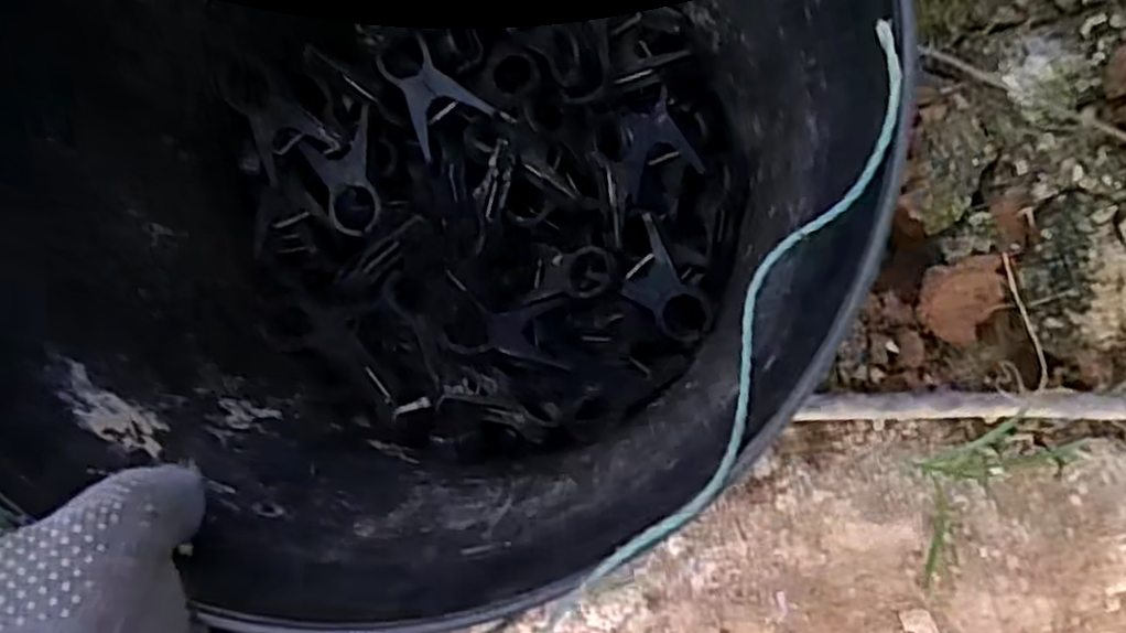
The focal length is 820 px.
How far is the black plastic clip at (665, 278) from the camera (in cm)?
42.2
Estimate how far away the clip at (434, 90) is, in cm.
42.2
